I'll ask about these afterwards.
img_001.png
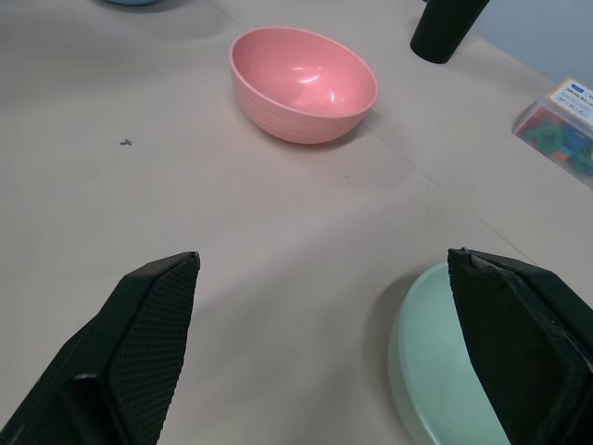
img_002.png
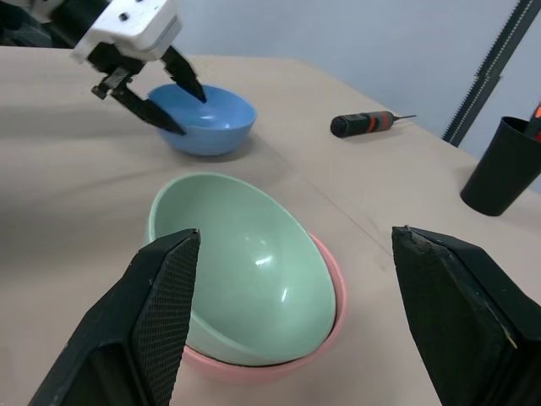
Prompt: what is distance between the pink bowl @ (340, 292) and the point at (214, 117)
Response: 31.7 cm

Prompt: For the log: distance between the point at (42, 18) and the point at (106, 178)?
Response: 14.8 cm

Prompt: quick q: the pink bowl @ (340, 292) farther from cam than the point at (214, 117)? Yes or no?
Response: no

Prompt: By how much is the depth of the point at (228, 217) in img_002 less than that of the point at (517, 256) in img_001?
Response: 7.6 cm

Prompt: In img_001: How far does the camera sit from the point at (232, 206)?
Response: 28.4 cm

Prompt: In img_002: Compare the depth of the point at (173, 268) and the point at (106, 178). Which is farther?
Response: the point at (106, 178)

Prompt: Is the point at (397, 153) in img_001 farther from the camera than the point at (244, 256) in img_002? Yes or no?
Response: yes

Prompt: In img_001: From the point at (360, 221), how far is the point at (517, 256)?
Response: 15.5 cm

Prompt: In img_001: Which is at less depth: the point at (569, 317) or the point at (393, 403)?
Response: the point at (569, 317)

